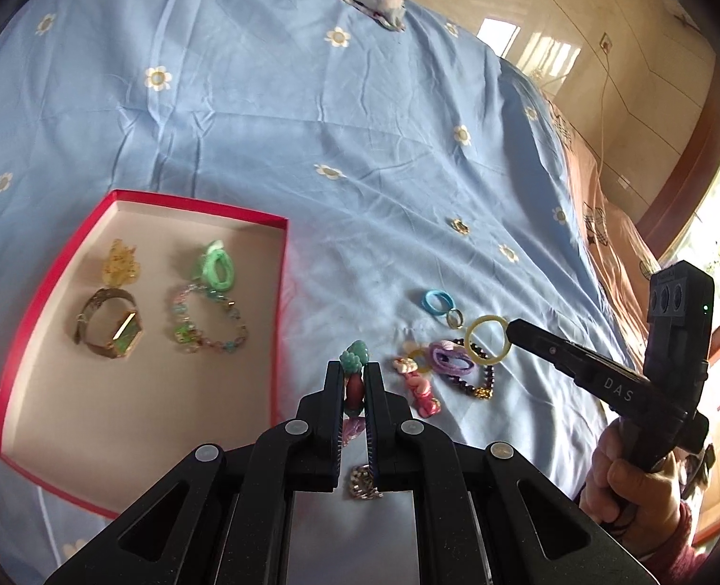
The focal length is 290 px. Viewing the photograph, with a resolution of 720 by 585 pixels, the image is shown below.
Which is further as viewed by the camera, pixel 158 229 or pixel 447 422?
pixel 158 229

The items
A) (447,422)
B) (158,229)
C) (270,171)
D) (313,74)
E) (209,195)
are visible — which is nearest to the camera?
(447,422)

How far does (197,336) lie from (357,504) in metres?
0.17

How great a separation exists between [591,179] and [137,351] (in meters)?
1.40

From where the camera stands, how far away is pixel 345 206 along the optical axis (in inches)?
14.61

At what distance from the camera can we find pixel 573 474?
0.21m

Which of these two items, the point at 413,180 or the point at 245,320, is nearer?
the point at 245,320

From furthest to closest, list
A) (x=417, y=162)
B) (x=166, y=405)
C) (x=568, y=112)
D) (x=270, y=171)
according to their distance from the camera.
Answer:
1. (x=568, y=112)
2. (x=417, y=162)
3. (x=270, y=171)
4. (x=166, y=405)

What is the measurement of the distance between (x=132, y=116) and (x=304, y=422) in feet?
1.60

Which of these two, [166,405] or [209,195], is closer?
[166,405]

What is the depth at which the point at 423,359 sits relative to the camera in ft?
0.86

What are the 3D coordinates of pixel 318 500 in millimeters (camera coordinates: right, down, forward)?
(-26, 133, 152)

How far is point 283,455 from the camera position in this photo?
0.07 metres

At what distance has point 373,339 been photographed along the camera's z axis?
0.26 m

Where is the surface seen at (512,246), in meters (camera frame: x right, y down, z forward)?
(0.294, -0.090, 0.506)

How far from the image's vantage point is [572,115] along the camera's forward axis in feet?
3.90

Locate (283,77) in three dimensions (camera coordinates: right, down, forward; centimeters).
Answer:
(-12.5, -36.1, 38.3)

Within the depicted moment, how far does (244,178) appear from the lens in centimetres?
33.4

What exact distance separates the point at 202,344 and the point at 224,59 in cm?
44.4

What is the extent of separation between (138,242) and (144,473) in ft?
0.70

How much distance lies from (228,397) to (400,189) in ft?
1.30

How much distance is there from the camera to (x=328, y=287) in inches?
11.12

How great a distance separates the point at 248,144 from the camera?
38.1cm
